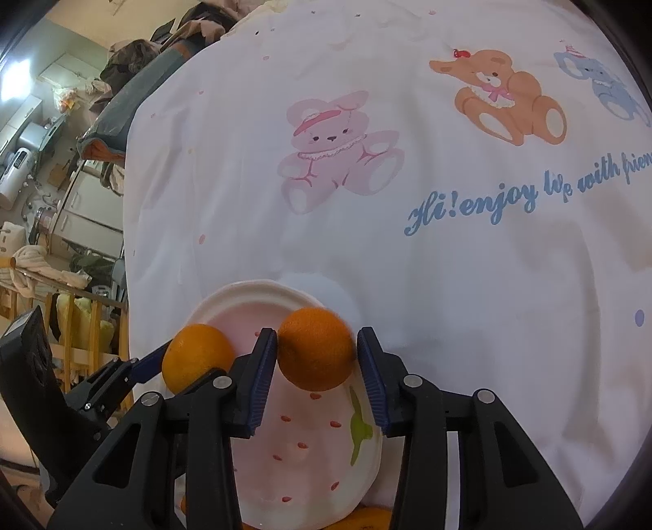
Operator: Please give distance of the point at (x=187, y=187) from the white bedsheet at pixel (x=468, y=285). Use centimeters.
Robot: 33.4 cm
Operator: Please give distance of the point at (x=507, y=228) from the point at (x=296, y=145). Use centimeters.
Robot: 19.5 cm
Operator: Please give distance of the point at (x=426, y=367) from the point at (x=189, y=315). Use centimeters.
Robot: 21.0 cm
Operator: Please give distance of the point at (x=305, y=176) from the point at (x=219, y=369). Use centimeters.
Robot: 16.6 cm
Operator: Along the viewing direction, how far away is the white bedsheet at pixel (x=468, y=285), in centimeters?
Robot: 11.8 cm
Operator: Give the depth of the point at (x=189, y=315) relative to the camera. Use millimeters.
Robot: 222 mm
